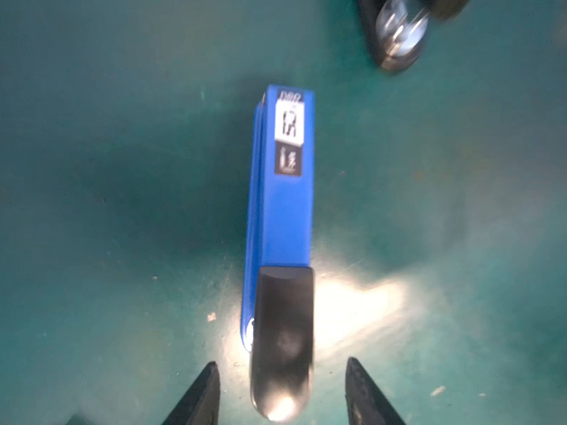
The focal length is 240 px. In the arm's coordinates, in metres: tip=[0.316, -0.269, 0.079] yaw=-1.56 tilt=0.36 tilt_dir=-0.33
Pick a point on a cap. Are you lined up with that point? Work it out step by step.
Cap: pixel (282, 332)
Where the gripper would land: (276, 352)
Gap right in the image ≈ 0.003 m
Gap up in the image ≈ 0.008 m
Image right, in the arm's axes = (cos(yaw), sin(yaw)) = (cos(-1.56), sin(-1.56)) = (0.011, -1.000)
Image up, in the arm's axes = (-sin(yaw), cos(yaw)) = (1.000, 0.011)
Move = gap right * image right + gap up * image up = 0.003 * (0.011, -1.000) + 0.008 * (1.000, 0.011) = (0.008, -0.003) m
Goal = tip + move = (0.316, -0.269) + (0.008, -0.003) = (0.324, -0.272) m
Distance to move = sqrt(0.008^2 + (-0.003)^2) = 0.009 m
Lined up (within 0.02 m)? 0.009 < 0.02, so yes
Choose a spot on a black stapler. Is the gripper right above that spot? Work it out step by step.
Black stapler: pixel (401, 32)
Where the gripper would land: (276, 352)
Gap right in the image ≈ 0.080 m
Gap up in the image ≈ 0.151 m
Image right, in the arm's axes = (cos(yaw), sin(yaw)) = (cos(-1.56), sin(-1.56)) = (0.011, -1.000)
Image up, in the arm's axes = (-sin(yaw), cos(yaw)) = (1.000, 0.011)
Move = gap right * image right + gap up * image up = 0.080 * (0.011, -1.000) + 0.151 * (1.000, 0.011) = (0.152, -0.078) m
Goal = tip + move = (0.316, -0.269) + (0.152, -0.078) = (0.468, -0.347) m
Distance to move = sqrt(0.152^2 + (-0.078)^2) = 0.171 m
Lined up (within 0.02 m)? 0.171 >= 0.02, so no
